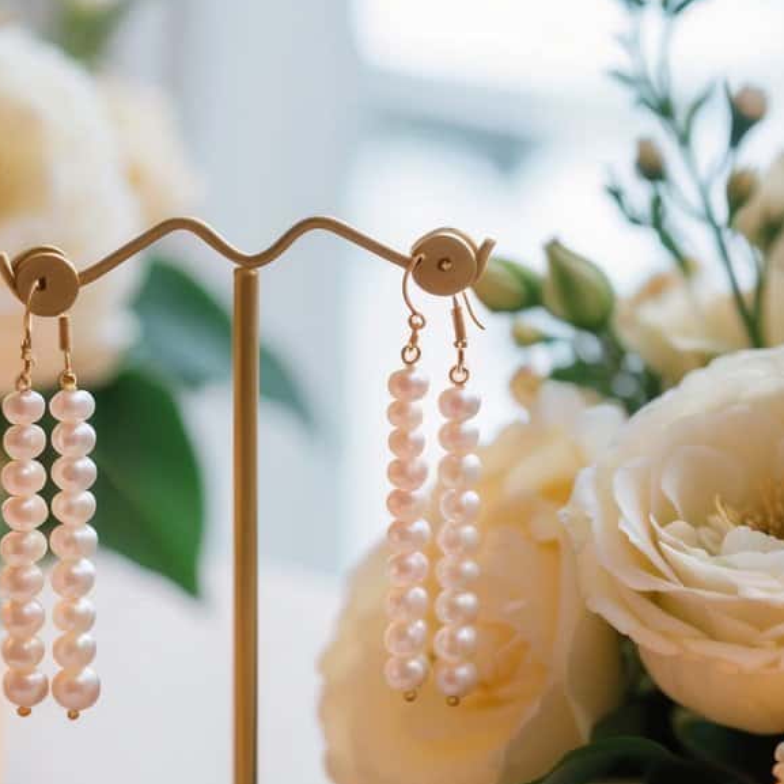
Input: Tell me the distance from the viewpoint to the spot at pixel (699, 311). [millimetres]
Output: It's about 607 millimetres away.
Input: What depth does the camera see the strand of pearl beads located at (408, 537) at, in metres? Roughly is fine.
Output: Approximately 0.50 metres.
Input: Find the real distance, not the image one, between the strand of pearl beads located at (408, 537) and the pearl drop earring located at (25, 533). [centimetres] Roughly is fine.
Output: Around 6 centimetres.
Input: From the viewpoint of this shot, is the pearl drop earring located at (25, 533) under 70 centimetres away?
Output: Yes
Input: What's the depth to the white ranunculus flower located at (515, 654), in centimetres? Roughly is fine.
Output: Roughly 56 centimetres from the viewpoint.
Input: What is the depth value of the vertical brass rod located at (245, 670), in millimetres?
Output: Roughly 529 millimetres.
